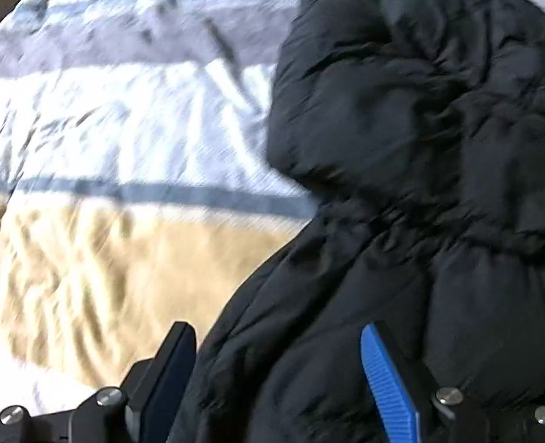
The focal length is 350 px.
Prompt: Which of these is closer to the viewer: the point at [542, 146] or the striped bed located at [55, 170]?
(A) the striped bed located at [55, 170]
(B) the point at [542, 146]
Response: (B) the point at [542, 146]

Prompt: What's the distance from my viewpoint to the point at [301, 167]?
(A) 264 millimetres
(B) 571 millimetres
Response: (A) 264 millimetres

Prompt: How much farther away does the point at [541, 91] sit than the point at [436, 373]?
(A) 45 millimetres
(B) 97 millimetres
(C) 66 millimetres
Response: (A) 45 millimetres

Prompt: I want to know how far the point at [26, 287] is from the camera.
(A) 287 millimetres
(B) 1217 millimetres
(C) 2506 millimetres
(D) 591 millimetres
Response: (A) 287 millimetres

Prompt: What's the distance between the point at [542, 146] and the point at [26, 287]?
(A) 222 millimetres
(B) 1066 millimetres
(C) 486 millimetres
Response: (C) 486 millimetres

